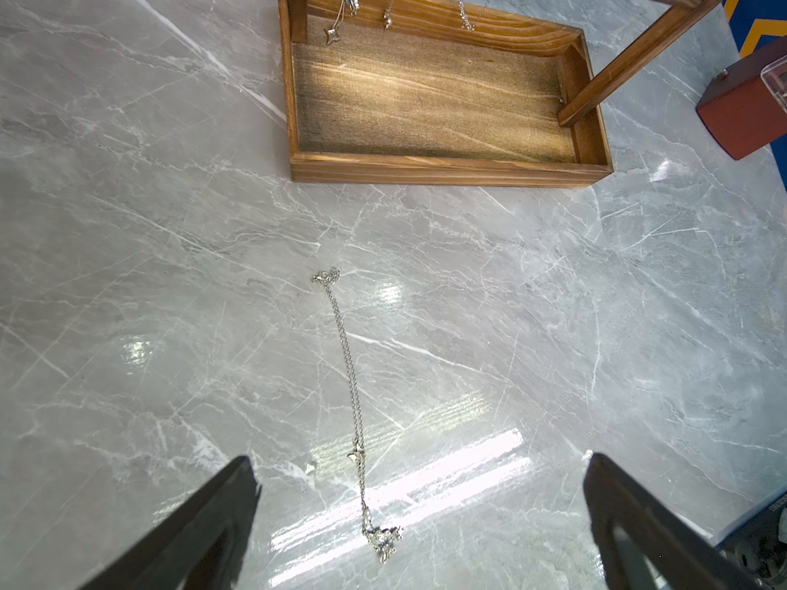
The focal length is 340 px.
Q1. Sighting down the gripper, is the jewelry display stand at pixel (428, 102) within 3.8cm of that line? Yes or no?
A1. No.

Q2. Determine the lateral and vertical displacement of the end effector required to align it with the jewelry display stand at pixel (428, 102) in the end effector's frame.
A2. Right by 0.6cm and up by 8.4cm.

